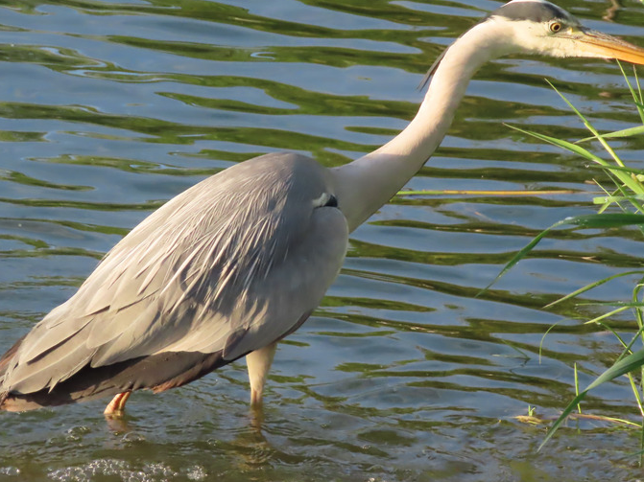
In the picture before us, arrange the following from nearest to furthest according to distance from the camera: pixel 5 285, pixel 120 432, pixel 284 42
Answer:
pixel 120 432, pixel 5 285, pixel 284 42

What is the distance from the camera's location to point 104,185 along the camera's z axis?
540 inches

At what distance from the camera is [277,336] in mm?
9722

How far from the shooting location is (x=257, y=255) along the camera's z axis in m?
9.82

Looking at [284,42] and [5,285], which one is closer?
[5,285]

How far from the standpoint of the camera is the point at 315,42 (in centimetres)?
1740

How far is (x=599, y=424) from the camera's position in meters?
9.84

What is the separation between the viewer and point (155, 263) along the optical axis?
9.74m

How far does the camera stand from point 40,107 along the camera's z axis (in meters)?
15.3

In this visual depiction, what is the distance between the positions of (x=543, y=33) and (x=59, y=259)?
9.86ft

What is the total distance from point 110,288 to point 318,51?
7723 mm

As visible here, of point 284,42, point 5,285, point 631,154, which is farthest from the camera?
point 284,42

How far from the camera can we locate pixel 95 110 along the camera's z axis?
600 inches

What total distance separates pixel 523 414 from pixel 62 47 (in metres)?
7.47

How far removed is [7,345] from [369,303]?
197 centimetres

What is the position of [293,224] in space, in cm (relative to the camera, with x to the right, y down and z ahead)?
(-11, -7, 991)

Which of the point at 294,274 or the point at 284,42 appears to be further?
the point at 284,42

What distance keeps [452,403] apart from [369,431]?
0.62 meters

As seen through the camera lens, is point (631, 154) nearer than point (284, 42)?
Yes

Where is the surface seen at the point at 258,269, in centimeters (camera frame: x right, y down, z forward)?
(-25, 11, 979)

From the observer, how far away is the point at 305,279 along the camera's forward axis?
982 cm

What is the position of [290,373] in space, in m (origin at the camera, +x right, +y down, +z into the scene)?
(-0.14, 0.58, 10.90)

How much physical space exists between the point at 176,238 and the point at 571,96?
6670mm
